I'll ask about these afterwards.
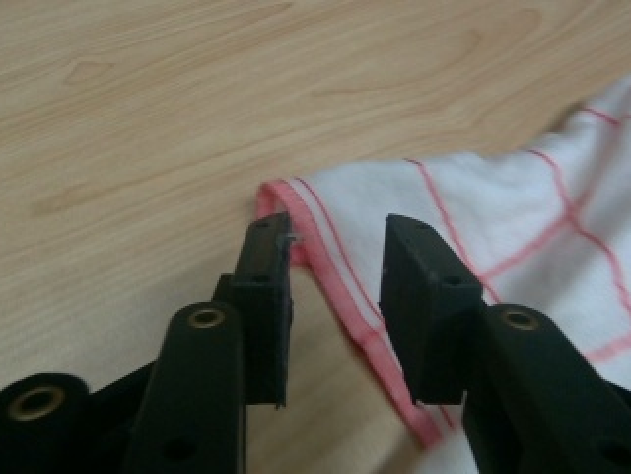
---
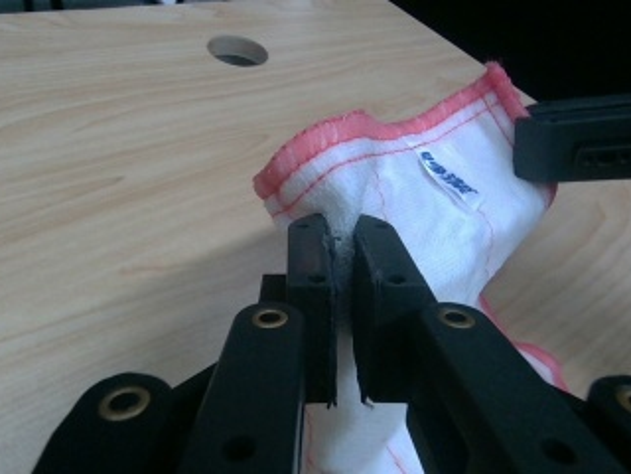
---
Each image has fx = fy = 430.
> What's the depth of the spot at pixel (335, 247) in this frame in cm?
10.3 centimetres
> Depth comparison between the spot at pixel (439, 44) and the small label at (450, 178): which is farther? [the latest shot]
the spot at pixel (439, 44)
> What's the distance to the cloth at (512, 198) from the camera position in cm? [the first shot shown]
15.9 centimetres
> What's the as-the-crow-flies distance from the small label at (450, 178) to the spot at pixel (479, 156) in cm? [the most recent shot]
2.3 centimetres
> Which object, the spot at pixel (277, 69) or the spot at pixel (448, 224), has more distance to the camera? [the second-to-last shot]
the spot at pixel (277, 69)
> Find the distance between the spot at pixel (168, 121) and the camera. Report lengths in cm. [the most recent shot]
26.9 centimetres
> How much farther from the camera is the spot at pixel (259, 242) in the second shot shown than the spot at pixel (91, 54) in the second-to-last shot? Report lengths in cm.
4.2 centimetres
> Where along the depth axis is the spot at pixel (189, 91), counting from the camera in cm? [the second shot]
29.5 centimetres
